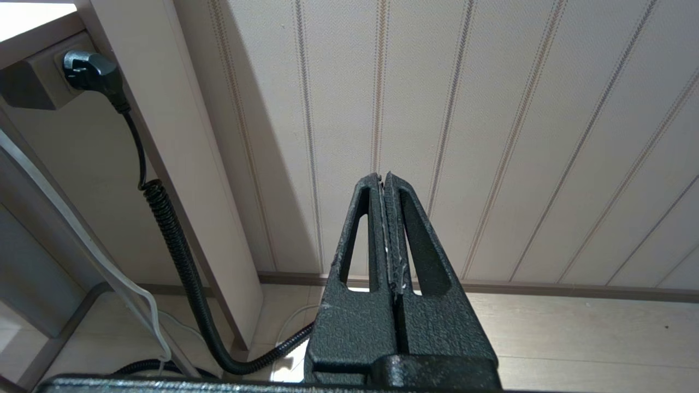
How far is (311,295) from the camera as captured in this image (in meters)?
0.91

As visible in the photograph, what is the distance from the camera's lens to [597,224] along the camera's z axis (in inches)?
26.18

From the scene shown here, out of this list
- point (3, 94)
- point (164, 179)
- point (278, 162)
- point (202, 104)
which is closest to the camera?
point (3, 94)

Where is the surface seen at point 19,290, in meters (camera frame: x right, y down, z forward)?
(-0.699, 0.199, 0.730)

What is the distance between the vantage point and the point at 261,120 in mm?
615

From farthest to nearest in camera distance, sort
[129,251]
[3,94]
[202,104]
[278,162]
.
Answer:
[129,251], [278,162], [202,104], [3,94]

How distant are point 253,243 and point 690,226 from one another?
0.89m

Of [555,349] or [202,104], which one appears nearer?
[202,104]

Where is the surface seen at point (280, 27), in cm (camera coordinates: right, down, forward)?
(-10.3, -24.8, 50.8)

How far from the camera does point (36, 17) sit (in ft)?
1.01

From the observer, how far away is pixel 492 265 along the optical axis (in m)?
0.78

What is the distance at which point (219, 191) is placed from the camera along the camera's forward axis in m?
0.63

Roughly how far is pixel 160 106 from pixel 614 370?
965mm

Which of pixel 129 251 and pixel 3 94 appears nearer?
pixel 3 94

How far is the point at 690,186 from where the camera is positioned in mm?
586

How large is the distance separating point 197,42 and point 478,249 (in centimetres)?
66.1

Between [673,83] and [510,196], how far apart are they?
27.6 cm

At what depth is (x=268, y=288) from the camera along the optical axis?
3.069 feet

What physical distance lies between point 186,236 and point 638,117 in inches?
27.96

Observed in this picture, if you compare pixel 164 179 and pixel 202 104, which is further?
pixel 202 104

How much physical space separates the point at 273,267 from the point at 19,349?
577 millimetres

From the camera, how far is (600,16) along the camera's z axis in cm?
44.6

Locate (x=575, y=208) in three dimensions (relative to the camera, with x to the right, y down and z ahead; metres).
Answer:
(0.420, 0.023, 0.646)
